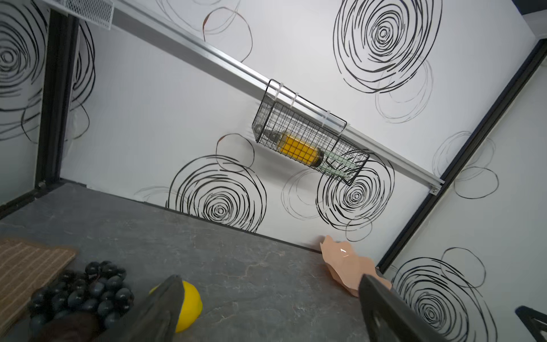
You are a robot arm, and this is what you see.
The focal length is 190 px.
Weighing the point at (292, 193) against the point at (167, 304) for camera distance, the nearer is the point at (167, 304).
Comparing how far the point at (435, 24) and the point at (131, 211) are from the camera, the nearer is the point at (131, 211).
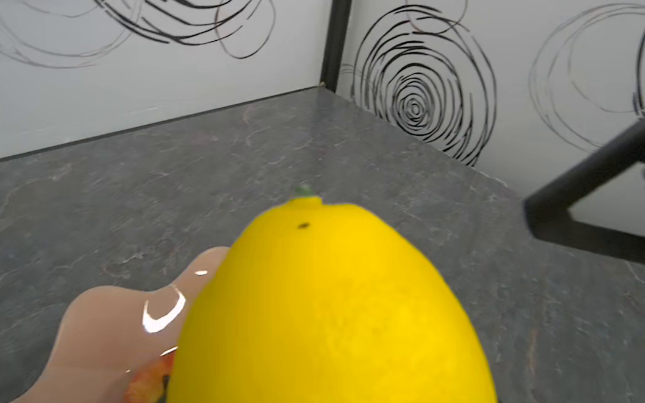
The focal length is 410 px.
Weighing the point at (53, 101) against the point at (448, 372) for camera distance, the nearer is the point at (448, 372).
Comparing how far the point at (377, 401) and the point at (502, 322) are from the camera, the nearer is the point at (377, 401).
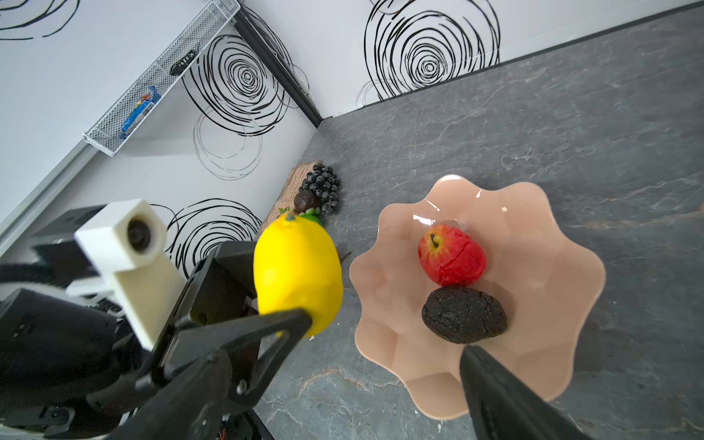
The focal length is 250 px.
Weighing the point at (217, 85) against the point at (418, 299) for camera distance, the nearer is the point at (418, 299).
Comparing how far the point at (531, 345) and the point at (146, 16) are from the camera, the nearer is the point at (531, 345).
